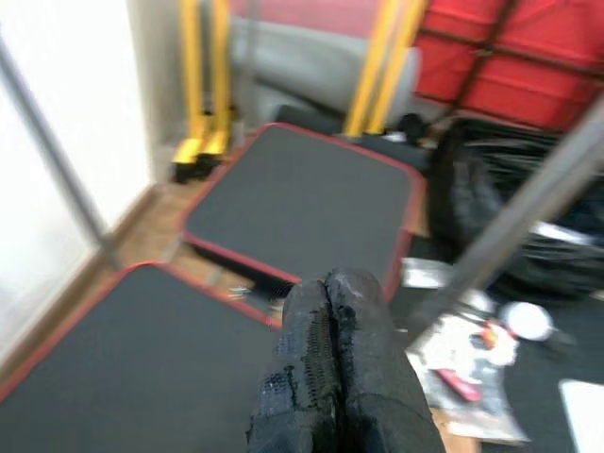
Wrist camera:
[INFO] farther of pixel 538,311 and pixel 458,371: Pixel 538,311.
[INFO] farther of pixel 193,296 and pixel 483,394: Pixel 483,394.
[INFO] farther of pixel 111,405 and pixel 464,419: Pixel 464,419.
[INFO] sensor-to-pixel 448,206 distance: 1048 millimeters.
